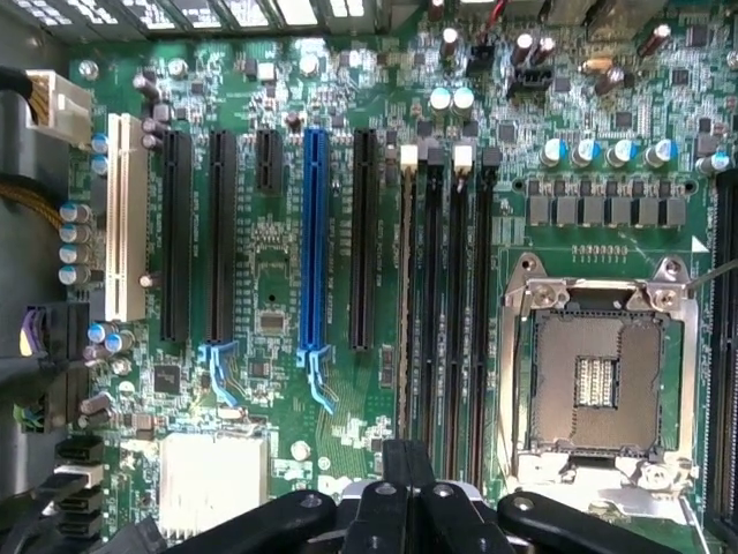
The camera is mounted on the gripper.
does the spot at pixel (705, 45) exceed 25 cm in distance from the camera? no
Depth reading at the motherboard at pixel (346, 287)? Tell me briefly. 19.4 cm or so.
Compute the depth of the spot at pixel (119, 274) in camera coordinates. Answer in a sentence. It's about 18.8 cm away.
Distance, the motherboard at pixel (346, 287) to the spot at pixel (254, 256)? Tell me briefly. Roughly 4.3 cm in a straight line.
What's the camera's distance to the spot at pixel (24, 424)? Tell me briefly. 18.1 cm.
